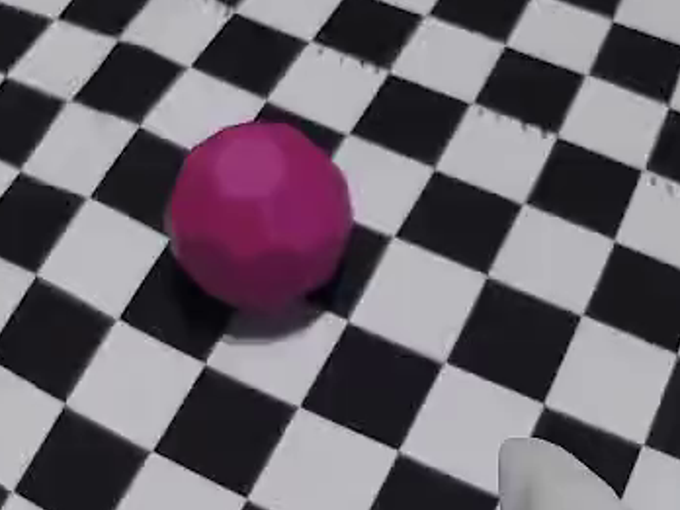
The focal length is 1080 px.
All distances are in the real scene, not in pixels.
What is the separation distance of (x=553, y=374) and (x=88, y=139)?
0.110 metres

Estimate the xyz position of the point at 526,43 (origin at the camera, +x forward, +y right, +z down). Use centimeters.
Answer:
(24.0, 4.2, -4.9)

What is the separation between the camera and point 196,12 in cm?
24.6

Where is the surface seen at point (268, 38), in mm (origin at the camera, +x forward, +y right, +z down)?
(242, -17, -50)

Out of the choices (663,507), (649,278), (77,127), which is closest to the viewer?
(663,507)

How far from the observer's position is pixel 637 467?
0.185 meters

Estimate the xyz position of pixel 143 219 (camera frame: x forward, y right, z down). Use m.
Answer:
(0.216, -0.040, -0.007)

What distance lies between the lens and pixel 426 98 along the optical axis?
23.2 cm

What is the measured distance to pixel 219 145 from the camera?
18.7cm

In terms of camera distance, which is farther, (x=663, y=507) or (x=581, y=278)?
(x=581, y=278)

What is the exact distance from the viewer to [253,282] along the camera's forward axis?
0.187m

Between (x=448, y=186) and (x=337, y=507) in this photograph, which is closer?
(x=337, y=507)

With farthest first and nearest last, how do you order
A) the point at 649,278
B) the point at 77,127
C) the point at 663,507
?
the point at 77,127 > the point at 649,278 > the point at 663,507

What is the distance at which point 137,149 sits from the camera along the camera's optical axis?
22.5 centimetres

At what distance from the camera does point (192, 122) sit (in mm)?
228

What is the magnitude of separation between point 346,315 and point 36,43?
10.5cm

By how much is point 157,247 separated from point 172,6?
67mm

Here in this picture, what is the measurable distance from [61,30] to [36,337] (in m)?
0.082

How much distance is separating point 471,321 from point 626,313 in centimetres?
3.0

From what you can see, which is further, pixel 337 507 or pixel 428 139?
pixel 428 139

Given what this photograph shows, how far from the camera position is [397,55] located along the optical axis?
239 mm

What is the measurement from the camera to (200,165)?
0.186 metres
